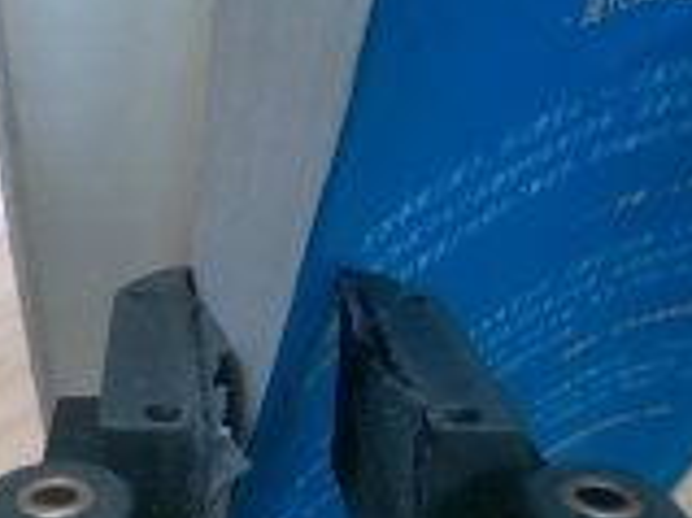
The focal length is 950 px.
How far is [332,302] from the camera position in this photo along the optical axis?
106mm

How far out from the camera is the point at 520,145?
0.408ft

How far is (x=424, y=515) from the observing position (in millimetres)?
76

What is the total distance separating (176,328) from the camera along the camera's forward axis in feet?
0.312

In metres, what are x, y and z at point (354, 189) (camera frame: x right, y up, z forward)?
(0.000, 0.007, 0.097)

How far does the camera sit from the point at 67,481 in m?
0.067

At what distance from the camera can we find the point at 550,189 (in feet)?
0.469

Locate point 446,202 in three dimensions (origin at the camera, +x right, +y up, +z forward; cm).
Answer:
(1.1, 0.7, 11.6)

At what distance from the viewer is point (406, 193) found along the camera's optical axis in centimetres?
10.5

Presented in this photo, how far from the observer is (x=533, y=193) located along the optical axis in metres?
0.139

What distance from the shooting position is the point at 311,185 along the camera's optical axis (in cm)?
9.3
